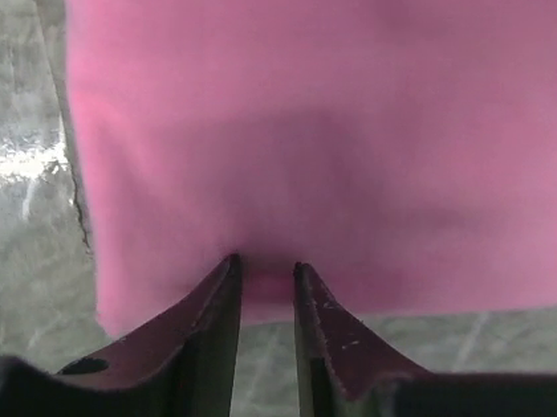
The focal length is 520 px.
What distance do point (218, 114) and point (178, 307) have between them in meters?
0.049

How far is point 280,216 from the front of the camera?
0.144 meters

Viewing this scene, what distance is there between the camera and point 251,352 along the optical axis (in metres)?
0.173

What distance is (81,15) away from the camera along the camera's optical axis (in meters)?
0.116

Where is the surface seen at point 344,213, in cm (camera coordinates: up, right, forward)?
(-0.1, 1.9, 14.6)

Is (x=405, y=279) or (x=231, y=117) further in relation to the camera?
(x=405, y=279)

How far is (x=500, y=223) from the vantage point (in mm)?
155

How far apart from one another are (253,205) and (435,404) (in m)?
0.111

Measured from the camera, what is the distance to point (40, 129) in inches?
5.07

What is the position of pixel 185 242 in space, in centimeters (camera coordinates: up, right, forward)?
(-0.9, -2.5, 14.2)

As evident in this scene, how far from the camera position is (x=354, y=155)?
0.139m

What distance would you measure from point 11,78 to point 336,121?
79 millimetres

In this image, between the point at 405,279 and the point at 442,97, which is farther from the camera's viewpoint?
the point at 405,279

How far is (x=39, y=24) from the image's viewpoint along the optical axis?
119 mm

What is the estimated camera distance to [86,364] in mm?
75

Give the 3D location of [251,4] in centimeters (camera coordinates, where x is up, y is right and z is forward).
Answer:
(4.7, -0.6, 12.0)

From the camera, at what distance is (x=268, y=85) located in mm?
128

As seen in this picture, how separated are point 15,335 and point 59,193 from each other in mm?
48

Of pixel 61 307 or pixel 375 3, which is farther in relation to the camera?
pixel 61 307

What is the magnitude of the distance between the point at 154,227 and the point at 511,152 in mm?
102

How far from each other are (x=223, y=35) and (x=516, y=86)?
8.0 centimetres
